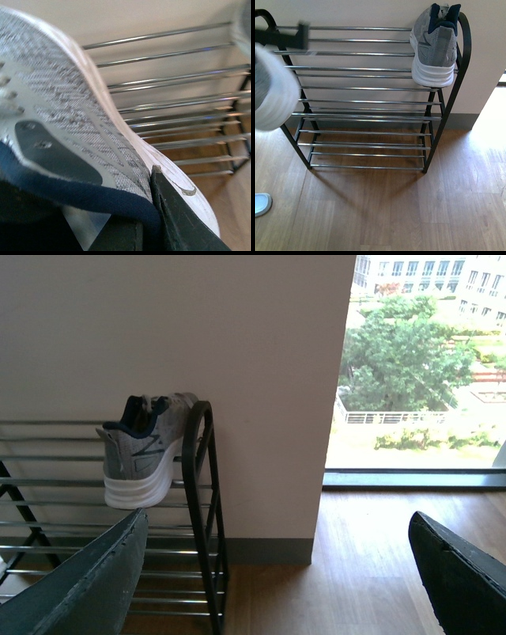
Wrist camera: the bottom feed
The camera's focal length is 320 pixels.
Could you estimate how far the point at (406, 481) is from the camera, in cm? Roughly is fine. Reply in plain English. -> Roughly 124 cm.
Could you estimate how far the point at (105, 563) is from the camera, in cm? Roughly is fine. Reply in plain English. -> Roughly 7 cm.
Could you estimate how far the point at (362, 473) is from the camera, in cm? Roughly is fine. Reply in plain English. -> Roughly 128 cm.
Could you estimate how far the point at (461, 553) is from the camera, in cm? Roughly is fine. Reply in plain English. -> Roughly 8 cm.
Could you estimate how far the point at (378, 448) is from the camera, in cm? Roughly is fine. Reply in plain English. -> Roughly 122 cm.
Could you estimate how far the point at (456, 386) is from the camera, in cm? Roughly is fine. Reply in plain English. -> Roughly 106 cm.
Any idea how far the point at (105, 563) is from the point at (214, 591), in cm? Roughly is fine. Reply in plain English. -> I'd say 58 cm.
